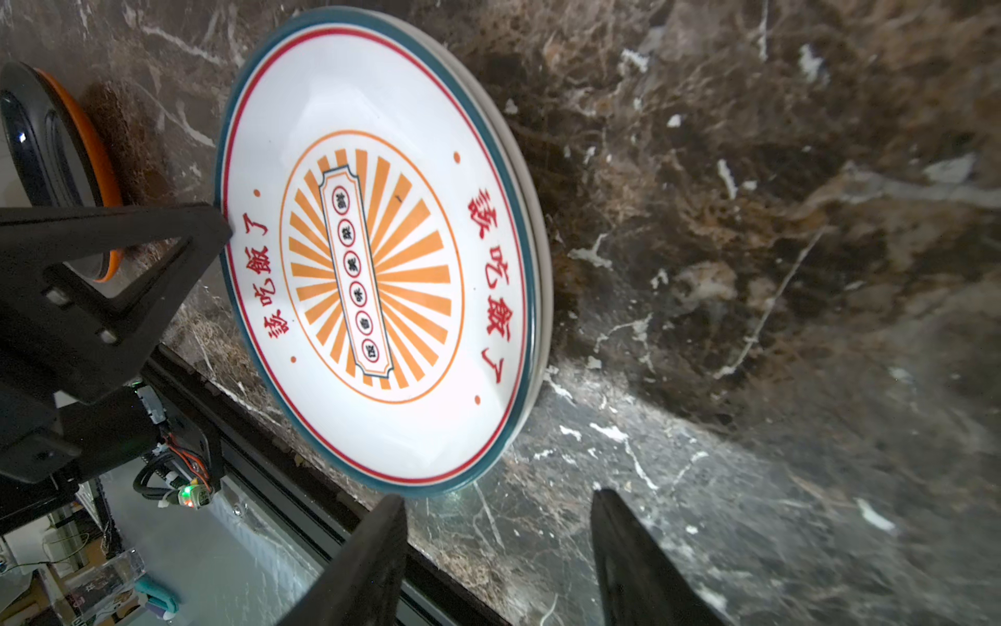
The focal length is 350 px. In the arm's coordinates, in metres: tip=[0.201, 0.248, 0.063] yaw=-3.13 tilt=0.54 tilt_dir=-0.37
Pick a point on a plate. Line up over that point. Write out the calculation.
Plate: pixel (379, 255)
Where the gripper would land: (561, 413)
Offset right in the picture ≈ -0.078 m
Offset up in the picture ≈ 0.056 m
Picture right, in the arm's axes = (cos(yaw), sin(yaw)) = (cos(-3.13), sin(-3.13)) = (-1.000, -0.012)
Picture up, in the arm's axes = (-sin(yaw), cos(yaw)) = (0.012, -1.000)
Move = offset right * picture right + offset up * picture up = -0.078 * (-1.000, -0.012) + 0.056 * (0.012, -1.000) = (0.079, -0.055) m
Goal = tip + move = (0.201, 0.248) + (0.079, -0.055) = (0.280, 0.193) m
Distance to move = sqrt(0.079^2 + (-0.055)^2) = 0.096 m
Lined up before the move (within 0.02 m)? 0.096 >= 0.02, so no
